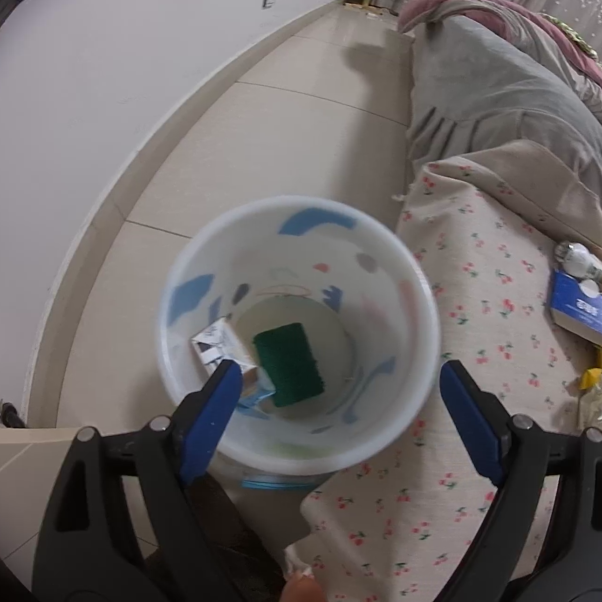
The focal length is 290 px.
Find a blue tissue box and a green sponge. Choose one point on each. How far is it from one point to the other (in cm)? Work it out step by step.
Blue tissue box: at (578, 312), depth: about 20.3 cm
Green sponge: at (283, 348), depth: about 30.3 cm
Offset in the image plane: about 29.2 cm
Depth offset = 30.3 - 20.3 = 10.0 cm
Total distance = sqrt(offset in the image plane^2 + depth offset^2) = sqrt(29.2^2 + 10.0^2) = 30.9 cm
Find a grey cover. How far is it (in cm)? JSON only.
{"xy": [480, 93], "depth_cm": 31.3}
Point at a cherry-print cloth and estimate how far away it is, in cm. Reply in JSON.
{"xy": [394, 523], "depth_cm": 14.3}
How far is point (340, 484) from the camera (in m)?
0.222
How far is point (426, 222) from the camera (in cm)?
26.0
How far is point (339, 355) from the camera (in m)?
0.348
